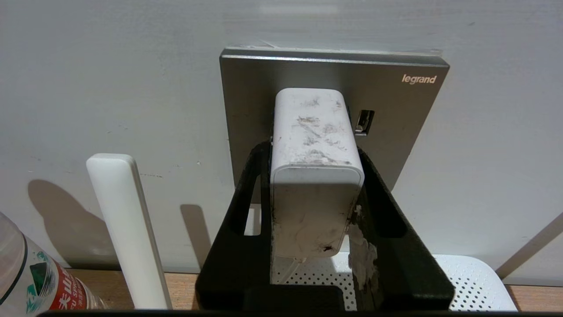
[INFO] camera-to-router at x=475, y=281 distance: 8.0 inches
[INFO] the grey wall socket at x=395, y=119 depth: 4.7 inches
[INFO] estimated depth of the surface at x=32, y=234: 8.1 inches
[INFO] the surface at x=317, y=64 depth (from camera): 4.1 inches
